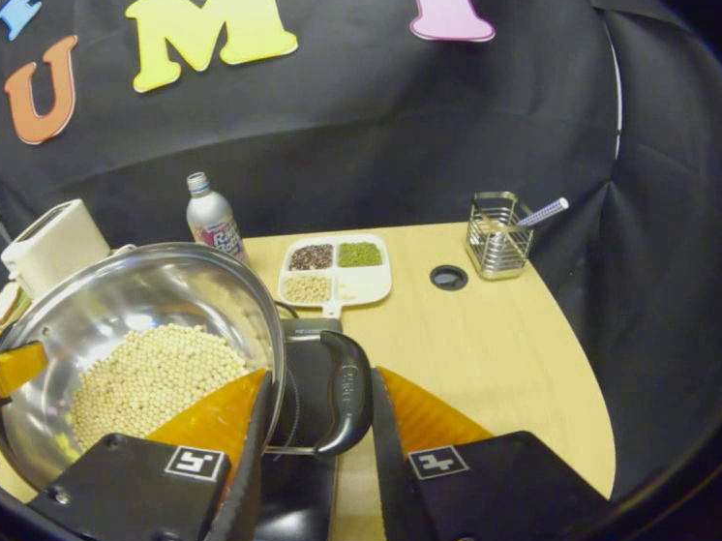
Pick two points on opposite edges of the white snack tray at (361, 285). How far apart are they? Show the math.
Actual span ≈ 16.4 cm
Opposite edges: (278, 280), (390, 272)
Apparent span = sqrt((390 - 278)^2 + (280 - 272)^2) = 112 px
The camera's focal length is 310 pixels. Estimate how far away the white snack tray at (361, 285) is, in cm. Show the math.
Depth = focal length * actual span / apparent span = 310 * 16.4 / 112 = 45.4 cm
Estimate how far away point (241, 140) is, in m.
0.593
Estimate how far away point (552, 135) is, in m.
0.475
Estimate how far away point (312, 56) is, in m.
0.480
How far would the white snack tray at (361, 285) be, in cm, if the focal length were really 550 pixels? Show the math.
Depth = focal length * actual span / apparent span = 550 * 16.4 / 112 = 80.5 cm
